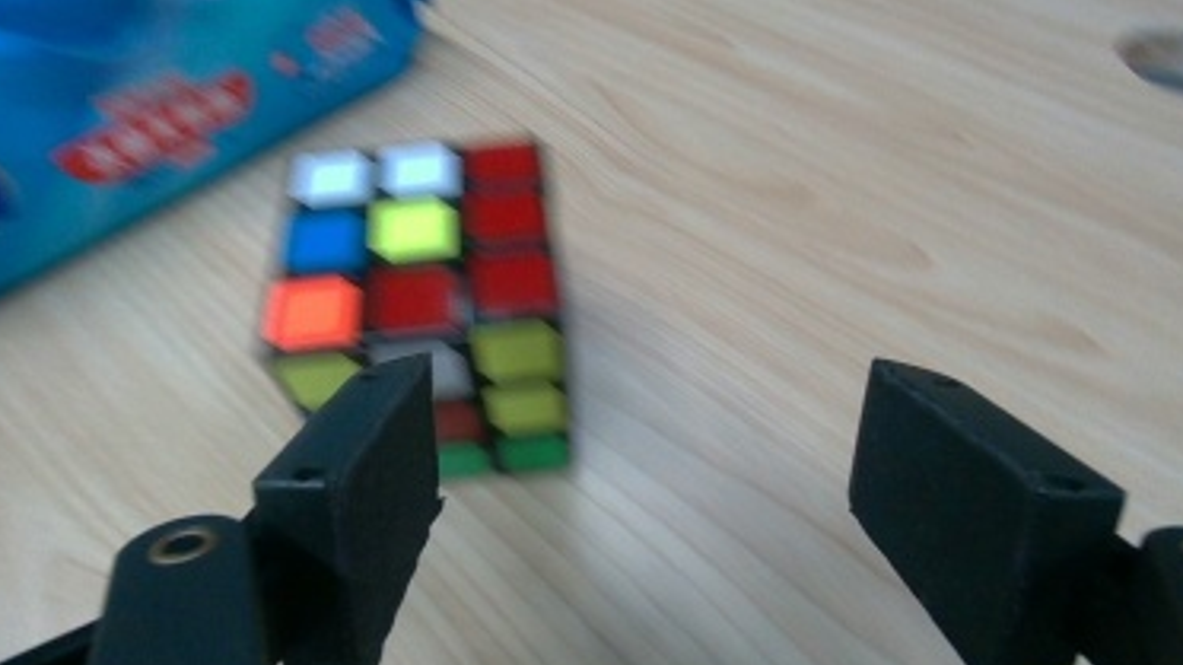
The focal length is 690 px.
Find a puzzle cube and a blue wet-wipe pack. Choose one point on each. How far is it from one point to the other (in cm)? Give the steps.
Puzzle cube: pixel (418, 265), depth ≈ 13.2 cm
Blue wet-wipe pack: pixel (93, 97), depth ≈ 19.3 cm
Gap across the image ≈ 12.1 cm
Depth gap = 19.3 − 13.2 = 6.1 cm
Total distance = √(gap across the image² + depth gap²) = √(12.1² + 6.1²) = 13.6 cm
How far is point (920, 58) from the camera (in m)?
0.270
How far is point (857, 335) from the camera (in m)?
0.191
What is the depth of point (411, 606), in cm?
15.1
